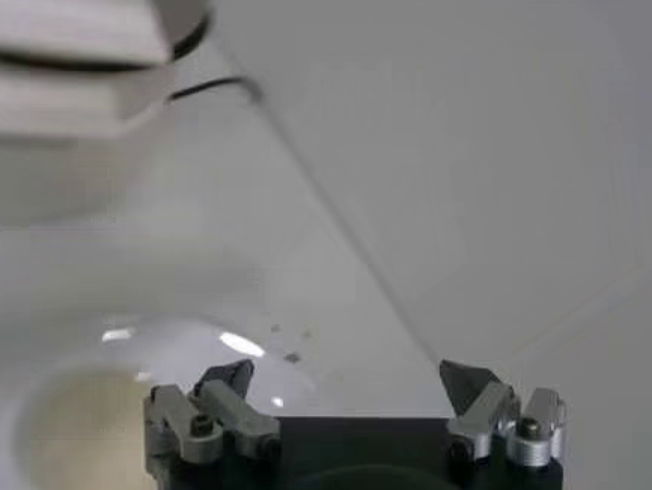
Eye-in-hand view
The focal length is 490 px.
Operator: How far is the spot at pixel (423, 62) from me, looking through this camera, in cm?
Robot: 45.0 cm from the camera.
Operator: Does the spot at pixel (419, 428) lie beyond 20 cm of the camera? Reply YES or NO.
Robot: NO
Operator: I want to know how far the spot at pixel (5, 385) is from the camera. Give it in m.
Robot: Its depth is about 0.275 m.
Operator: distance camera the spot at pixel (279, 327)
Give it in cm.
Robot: 38.3 cm or so.
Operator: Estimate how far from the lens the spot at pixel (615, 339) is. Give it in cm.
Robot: Maybe 41.1 cm.
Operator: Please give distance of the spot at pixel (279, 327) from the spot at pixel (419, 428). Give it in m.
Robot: ~0.230 m
